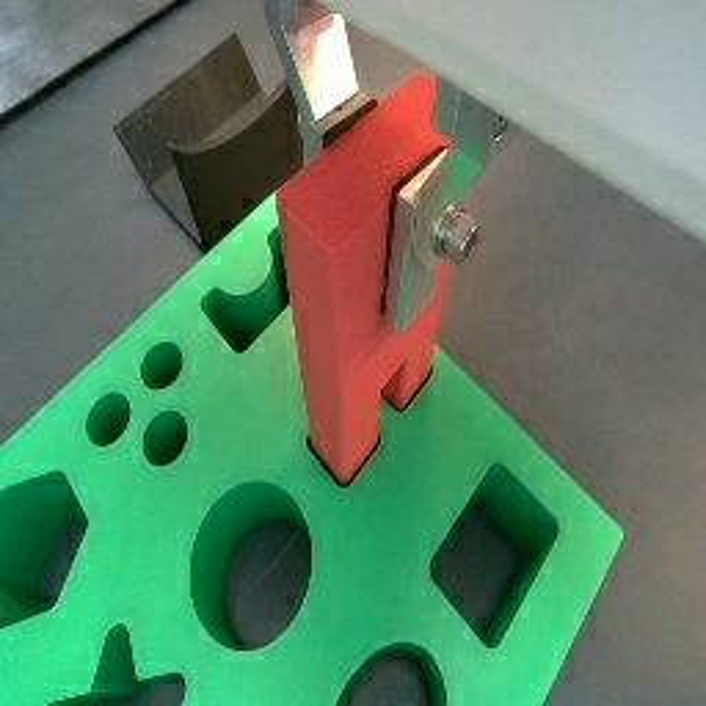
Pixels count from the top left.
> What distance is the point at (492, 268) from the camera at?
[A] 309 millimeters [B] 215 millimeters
[A]
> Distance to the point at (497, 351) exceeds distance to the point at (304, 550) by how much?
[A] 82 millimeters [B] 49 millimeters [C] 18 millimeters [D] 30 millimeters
[B]
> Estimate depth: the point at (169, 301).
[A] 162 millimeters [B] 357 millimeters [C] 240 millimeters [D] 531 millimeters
[C]
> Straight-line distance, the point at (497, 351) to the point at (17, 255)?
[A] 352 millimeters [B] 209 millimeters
[A]
